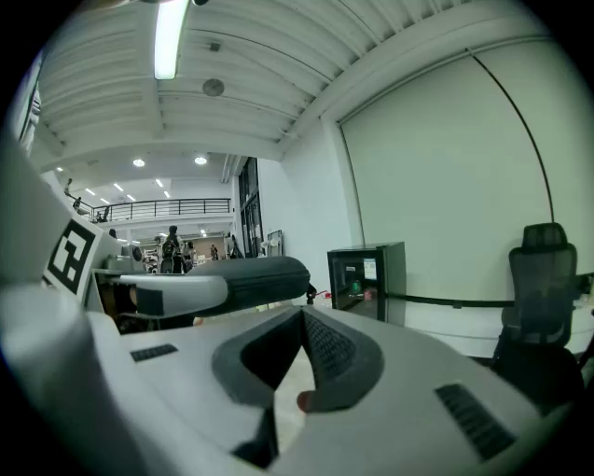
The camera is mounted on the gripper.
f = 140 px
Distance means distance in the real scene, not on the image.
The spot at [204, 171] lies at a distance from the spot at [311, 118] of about 741.8cm.
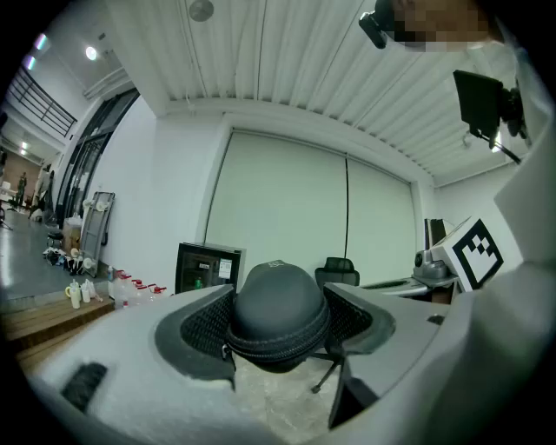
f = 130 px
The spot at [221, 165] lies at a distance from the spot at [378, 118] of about 236.0cm.
